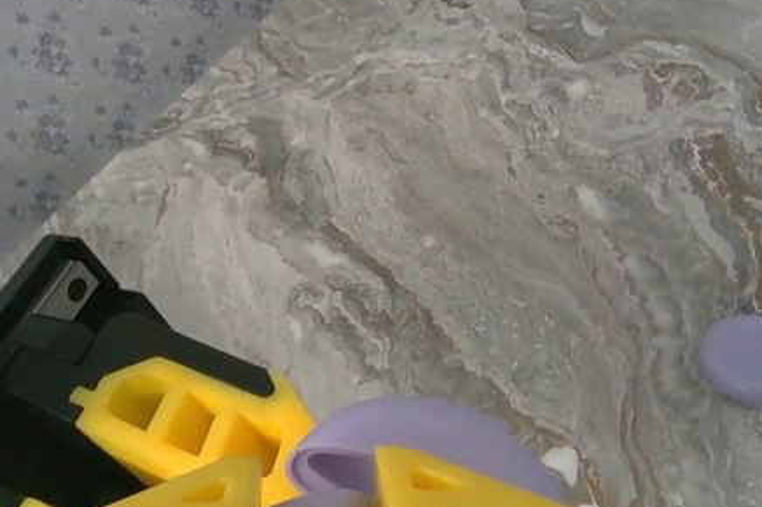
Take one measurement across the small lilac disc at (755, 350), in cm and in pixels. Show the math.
Physical span ≈ 4.8 cm
Endpoints: (755, 315), (755, 406)
Apparent span = 406 − 315 = 91 px
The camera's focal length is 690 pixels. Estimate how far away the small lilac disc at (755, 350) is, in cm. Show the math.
Distance from the camera = focal length × physical span / apparent span = 690 × 4.8 / 91 = 36.4 cm
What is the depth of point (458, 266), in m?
0.478
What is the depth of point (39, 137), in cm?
72.4
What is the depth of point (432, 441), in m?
0.109
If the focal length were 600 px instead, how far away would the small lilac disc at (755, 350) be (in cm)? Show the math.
Distance from the camera = focal length × physical span / apparent span = 600 × 4.8 / 91 = 31.6 cm
